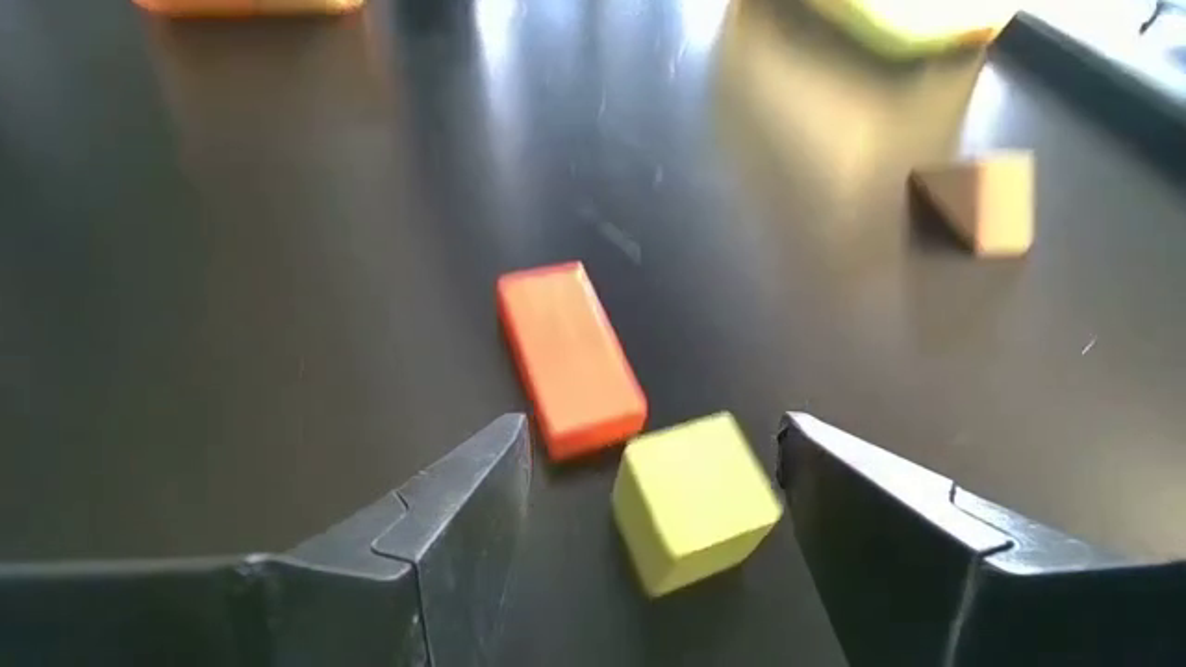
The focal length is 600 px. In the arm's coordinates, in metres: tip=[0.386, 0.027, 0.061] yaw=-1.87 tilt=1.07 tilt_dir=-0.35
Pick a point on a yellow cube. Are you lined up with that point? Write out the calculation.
Yellow cube: pixel (697, 508)
Where the gripper would land if lowered vertically: (628, 542)
Offset right in the image ≈ 0.014 m
Offset up in the image ≈ 0.003 m
Image right, in the arm's axes = (cos(yaw), sin(yaw)) = (cos(-1.87), sin(-1.87)) = (-0.295, -0.956)
Image up, in the arm's axes = (-sin(yaw), cos(yaw)) = (0.956, -0.295)
Move = offset right × image right + offset up × image up = 0.014 × (-0.295, -0.956) + 0.003 × (0.956, -0.295) = (-0.001, -0.014) m
Target = tip + move = (0.386, 0.027) + (-0.001, -0.014) = (0.385, 0.013) m
Length of the move = √((-0.001)² + (-0.014)²) = 0.014 m
Lined up (within 0.02 m)? 0.014 < 0.02, so yes
